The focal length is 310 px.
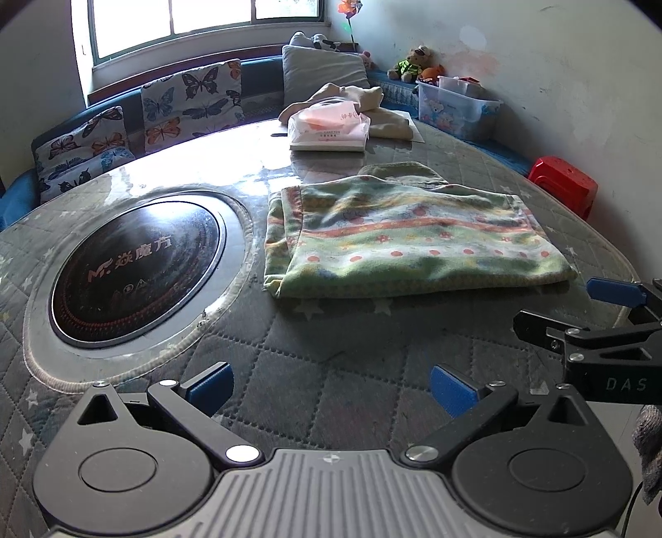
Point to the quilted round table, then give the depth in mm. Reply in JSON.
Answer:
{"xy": [331, 372], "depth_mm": 209}

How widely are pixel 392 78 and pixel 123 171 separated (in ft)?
6.28

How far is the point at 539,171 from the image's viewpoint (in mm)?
1046

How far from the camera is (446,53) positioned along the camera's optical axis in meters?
1.41

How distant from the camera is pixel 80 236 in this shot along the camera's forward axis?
32.5 centimetres

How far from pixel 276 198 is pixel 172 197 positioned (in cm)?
17.1

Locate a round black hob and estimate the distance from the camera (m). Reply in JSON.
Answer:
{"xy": [136, 264], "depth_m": 0.287}

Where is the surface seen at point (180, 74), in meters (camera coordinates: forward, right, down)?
(1.266, -0.873, -1.238)

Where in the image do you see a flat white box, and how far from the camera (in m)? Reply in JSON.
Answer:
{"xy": [331, 128], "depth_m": 0.434}

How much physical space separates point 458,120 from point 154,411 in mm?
1737

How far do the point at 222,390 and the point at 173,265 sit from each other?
21.1cm

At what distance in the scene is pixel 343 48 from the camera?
1916mm

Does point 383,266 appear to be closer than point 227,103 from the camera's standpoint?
Yes

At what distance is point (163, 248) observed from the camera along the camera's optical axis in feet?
1.00

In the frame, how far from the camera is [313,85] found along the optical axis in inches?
64.12

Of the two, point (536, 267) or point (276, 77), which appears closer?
point (536, 267)

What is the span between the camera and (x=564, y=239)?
0.33m

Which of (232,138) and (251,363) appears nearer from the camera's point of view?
(251,363)

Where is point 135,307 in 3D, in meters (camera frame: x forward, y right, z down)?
(0.248, -0.187, 0.015)

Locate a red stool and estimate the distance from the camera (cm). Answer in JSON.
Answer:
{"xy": [565, 184], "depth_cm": 96.7}

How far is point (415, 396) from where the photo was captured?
19.6cm
